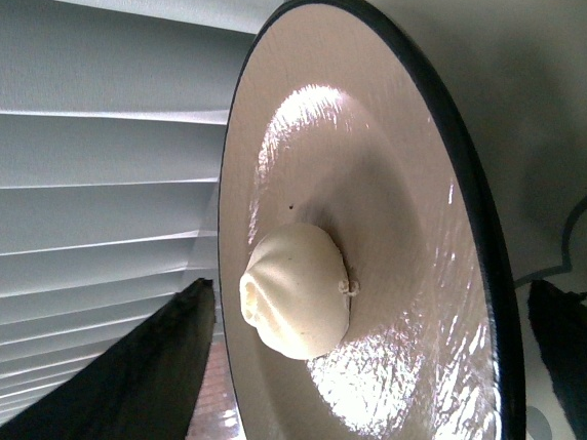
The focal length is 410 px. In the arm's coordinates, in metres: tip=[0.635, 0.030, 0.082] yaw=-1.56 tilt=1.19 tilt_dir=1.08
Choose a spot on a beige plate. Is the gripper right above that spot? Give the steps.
Beige plate: at (336, 147)
Going straight down, the gripper lands at: (513, 271)
Offset right in the image: about -0.060 m
Offset up in the image: about 0.039 m
Image right, in the arm's axes = (cos(yaw), sin(yaw)) = (cos(-1.56), sin(-1.56)) = (0.011, -1.000)
Image up, in the arm's axes = (-sin(yaw), cos(yaw)) = (1.000, 0.011)
Move = offset right * image right + offset up * image up = -0.060 * (0.011, -1.000) + 0.039 * (1.000, 0.011) = (0.038, 0.060) m
New position = tip + move = (0.635, 0.030) + (0.038, 0.060) = (0.673, 0.090) m
Distance to move = sqrt(0.038^2 + 0.060^2) = 0.071 m
Lined up (within 0.02 m)? 0.071 >= 0.02, so no
